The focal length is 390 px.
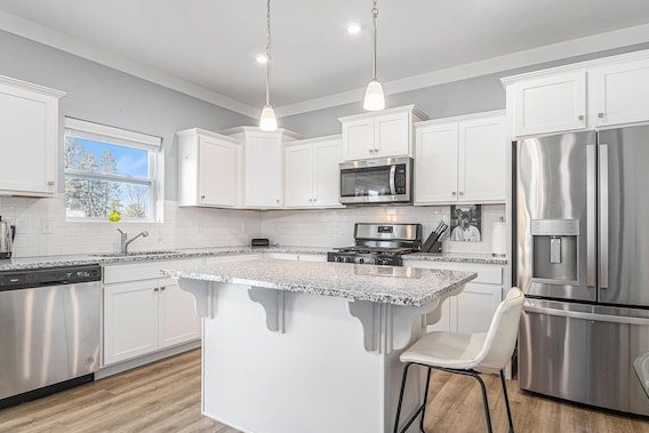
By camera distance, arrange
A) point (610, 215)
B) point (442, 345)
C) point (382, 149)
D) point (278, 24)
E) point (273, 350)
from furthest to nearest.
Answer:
point (382, 149)
point (278, 24)
point (610, 215)
point (273, 350)
point (442, 345)

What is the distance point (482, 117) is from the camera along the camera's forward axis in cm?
354

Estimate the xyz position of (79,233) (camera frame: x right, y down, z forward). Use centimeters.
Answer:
(-216, 15, 343)

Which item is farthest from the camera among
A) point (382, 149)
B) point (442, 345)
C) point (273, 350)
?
point (382, 149)

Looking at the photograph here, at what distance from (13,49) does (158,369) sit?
9.10ft

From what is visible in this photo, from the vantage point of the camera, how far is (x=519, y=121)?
294cm

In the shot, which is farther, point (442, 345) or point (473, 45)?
point (473, 45)

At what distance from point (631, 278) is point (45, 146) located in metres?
4.15

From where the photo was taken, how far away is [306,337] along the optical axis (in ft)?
6.44

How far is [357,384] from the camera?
1.79 m

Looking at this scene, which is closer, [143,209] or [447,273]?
[447,273]

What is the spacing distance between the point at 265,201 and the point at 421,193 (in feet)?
6.14

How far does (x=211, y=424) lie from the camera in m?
2.28

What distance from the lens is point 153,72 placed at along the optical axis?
3997mm

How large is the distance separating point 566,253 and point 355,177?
212cm

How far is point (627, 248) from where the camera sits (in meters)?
2.43

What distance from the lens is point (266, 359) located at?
6.92 feet

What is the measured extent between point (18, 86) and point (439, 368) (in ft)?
10.8

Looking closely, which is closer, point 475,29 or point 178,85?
point 475,29

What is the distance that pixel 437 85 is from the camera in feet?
13.4

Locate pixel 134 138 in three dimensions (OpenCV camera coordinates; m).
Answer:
(-1.90, -0.77, 3.89)

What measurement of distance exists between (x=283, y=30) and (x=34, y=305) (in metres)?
2.73

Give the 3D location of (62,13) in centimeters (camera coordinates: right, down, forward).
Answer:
(-197, -153, 296)
